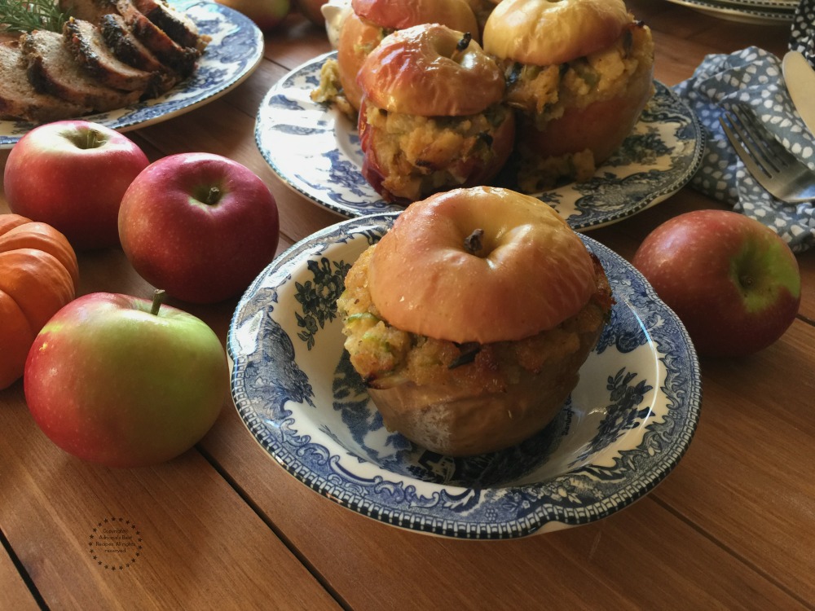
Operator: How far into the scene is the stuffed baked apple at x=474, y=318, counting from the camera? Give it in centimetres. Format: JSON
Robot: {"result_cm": 33}
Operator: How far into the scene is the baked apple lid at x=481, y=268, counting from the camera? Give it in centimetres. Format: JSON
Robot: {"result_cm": 33}
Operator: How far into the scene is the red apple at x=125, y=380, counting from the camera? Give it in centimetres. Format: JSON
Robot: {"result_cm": 37}
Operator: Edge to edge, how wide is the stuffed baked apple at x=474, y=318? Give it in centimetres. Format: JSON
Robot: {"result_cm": 9}
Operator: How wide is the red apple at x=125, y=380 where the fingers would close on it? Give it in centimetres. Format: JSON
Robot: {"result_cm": 8}
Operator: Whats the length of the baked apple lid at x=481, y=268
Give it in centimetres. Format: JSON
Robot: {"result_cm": 8}
